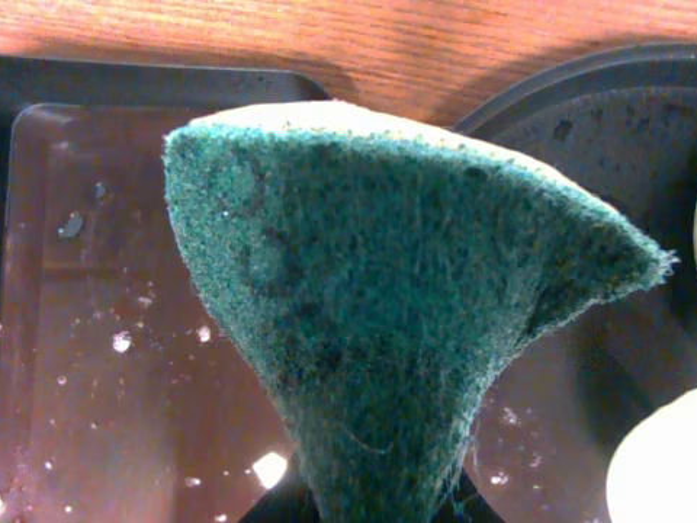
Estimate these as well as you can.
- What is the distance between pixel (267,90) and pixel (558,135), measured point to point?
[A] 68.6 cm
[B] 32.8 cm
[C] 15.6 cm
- [C] 15.6 cm
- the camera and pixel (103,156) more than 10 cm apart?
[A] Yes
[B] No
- [A] Yes
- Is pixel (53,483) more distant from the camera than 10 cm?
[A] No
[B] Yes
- [B] Yes
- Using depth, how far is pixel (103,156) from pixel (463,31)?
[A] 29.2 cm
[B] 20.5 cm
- [B] 20.5 cm
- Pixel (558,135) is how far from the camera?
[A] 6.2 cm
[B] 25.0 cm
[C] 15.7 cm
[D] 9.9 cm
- [B] 25.0 cm
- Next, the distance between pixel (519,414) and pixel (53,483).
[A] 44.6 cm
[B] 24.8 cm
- [B] 24.8 cm
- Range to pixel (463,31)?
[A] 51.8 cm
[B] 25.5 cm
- [B] 25.5 cm
